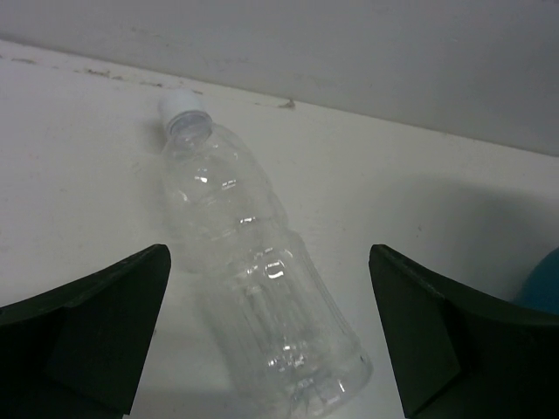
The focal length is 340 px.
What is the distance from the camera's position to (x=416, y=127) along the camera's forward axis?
1.098 ft

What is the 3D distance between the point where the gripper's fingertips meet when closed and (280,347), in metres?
0.085

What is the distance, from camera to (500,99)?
30.4cm

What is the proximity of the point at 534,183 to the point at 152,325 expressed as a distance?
1.266 feet

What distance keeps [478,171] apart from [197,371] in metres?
0.307

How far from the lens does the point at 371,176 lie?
0.949 feet

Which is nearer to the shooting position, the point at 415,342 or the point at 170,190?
the point at 415,342

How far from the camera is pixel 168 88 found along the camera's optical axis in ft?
0.887

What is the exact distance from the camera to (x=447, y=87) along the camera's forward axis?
0.292 meters

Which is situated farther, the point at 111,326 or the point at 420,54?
the point at 420,54

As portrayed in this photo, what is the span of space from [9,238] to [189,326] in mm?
113

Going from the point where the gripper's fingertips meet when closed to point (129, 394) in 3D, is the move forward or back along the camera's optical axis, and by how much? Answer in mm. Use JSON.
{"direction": "back", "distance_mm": 38}

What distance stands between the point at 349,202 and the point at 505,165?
196 millimetres

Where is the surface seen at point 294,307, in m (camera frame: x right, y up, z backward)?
(0.008, -0.060, -0.218)

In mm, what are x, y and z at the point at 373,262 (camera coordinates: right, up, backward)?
(39, -21, -146)

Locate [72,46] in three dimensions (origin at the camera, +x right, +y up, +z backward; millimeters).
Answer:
(-157, 126, -253)

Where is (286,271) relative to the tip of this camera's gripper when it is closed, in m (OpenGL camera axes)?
(0.009, -0.022, -0.079)

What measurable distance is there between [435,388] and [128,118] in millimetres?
250

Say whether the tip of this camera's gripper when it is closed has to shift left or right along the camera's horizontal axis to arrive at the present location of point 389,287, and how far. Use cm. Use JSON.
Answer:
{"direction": "right", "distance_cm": 4.4}

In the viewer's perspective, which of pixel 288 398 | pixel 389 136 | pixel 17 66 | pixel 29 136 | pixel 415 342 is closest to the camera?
pixel 415 342

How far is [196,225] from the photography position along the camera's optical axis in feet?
0.738

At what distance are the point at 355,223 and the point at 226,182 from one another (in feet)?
0.336

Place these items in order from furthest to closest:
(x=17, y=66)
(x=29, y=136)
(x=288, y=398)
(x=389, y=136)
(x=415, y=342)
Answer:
(x=389, y=136) > (x=17, y=66) > (x=29, y=136) > (x=288, y=398) > (x=415, y=342)

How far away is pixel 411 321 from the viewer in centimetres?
10.1

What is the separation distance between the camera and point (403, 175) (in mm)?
300

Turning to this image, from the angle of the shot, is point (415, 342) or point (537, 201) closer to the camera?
point (415, 342)

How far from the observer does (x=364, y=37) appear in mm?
249
